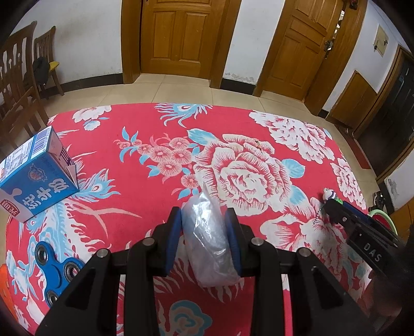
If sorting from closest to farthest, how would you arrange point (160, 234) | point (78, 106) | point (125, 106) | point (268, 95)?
point (160, 234) < point (125, 106) < point (78, 106) < point (268, 95)

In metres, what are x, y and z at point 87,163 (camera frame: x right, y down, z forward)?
(-0.133, -0.009, 0.145)

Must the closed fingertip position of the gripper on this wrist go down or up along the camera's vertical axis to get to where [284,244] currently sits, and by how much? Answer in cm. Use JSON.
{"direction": "down", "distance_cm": 3.6}

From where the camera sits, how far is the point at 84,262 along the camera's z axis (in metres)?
0.089

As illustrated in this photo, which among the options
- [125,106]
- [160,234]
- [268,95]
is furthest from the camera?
[268,95]

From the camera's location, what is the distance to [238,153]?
0.185 metres

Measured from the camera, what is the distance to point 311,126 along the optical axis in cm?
26.8

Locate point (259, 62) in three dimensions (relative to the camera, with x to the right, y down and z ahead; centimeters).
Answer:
(51.1, -102.1, 117.0)

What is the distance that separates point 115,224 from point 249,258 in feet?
0.364

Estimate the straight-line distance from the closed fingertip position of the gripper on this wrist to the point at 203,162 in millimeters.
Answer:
58

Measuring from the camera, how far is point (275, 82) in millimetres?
1540

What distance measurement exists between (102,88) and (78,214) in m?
1.707

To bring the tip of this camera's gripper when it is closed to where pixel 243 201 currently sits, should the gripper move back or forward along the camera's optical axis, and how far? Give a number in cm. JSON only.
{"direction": "forward", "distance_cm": 1.9}

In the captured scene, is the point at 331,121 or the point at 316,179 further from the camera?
the point at 331,121

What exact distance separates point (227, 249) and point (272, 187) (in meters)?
0.098

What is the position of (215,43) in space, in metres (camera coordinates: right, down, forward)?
(0.101, -1.223, 1.160)

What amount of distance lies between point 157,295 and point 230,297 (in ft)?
0.189

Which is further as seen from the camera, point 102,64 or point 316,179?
point 102,64

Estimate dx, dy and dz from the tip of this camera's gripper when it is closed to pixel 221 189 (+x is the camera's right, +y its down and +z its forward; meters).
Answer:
(0.017, -0.017, 0.023)

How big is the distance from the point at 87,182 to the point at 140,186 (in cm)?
6.2

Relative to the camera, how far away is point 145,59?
4.346 ft

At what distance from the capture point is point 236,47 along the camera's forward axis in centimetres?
106.6

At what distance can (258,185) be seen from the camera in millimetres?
163

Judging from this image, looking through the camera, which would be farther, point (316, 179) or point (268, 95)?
point (268, 95)

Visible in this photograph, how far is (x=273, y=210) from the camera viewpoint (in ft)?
0.483

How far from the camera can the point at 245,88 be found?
141.9cm

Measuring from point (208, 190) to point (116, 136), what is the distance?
13.1cm
